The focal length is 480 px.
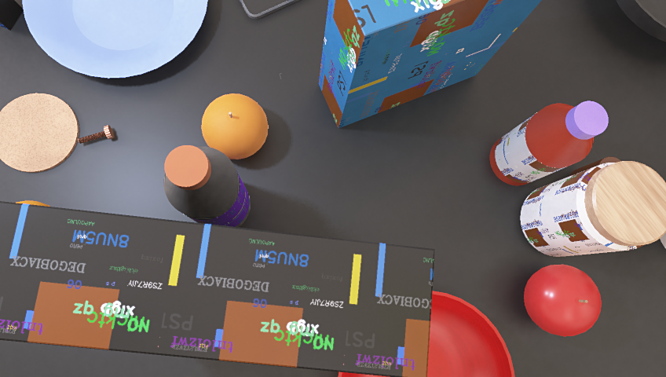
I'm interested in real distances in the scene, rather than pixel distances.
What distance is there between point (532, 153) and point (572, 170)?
0.13 m

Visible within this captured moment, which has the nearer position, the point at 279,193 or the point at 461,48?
the point at 461,48

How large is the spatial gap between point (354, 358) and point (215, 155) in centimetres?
22.5

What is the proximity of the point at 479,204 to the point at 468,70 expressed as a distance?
14.7cm

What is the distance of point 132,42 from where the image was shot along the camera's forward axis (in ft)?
1.74

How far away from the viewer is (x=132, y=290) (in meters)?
0.20

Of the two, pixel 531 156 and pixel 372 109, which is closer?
pixel 531 156

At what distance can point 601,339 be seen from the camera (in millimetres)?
513

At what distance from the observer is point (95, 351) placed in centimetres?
47.2

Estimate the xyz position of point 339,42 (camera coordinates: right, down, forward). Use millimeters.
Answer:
(6, -120, 398)

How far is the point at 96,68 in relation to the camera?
505 millimetres

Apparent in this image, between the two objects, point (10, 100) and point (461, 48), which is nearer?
point (461, 48)

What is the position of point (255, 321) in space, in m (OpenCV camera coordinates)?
(-0.033, 0.056, 0.203)

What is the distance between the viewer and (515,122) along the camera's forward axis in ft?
1.81

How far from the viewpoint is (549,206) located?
467 millimetres

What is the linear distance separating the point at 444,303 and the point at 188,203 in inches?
10.56

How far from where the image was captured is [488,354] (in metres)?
0.48

